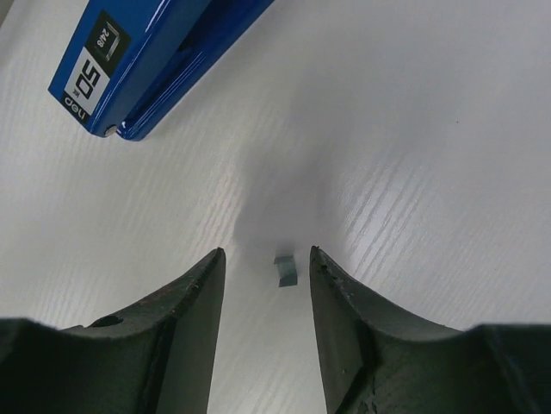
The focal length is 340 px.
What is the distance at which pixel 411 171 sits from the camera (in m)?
0.150

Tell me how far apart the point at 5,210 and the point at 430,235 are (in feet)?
0.695

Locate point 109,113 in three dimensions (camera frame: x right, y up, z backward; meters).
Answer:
(-0.061, 0.036, -0.124)

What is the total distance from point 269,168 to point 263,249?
0.130 feet

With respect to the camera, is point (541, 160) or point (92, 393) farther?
point (541, 160)

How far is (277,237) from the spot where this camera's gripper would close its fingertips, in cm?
1.6

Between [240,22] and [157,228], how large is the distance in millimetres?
101

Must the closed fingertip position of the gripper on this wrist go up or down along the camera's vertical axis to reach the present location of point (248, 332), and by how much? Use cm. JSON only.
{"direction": "down", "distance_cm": 4.4}

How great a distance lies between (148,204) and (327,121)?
9.4cm

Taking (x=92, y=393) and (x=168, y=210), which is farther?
(x=168, y=210)

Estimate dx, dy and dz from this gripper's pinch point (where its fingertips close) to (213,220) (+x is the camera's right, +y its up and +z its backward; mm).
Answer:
(-26, 15, -14)

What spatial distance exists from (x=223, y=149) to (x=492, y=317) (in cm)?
15.3

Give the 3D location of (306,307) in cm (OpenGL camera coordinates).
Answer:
(1.6, -4.9, -17.1)

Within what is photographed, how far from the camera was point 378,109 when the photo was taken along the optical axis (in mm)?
145

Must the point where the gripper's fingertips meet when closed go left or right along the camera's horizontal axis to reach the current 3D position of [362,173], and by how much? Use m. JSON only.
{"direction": "right", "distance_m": 0.043}

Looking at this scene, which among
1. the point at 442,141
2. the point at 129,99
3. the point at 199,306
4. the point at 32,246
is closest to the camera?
the point at 199,306

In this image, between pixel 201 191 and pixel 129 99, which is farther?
pixel 201 191

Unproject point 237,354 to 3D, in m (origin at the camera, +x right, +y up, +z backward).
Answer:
(-0.021, -0.078, -0.181)

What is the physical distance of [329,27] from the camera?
0.454 feet

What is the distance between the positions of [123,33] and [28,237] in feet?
0.419

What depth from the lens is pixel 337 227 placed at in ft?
0.522

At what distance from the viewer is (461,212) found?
0.152 m

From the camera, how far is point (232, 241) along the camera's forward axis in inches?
6.50

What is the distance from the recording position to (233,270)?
0.169 metres

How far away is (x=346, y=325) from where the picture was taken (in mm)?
76

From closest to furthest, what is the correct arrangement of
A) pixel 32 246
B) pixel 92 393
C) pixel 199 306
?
pixel 92 393
pixel 199 306
pixel 32 246

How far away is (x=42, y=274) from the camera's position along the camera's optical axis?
0.588 feet
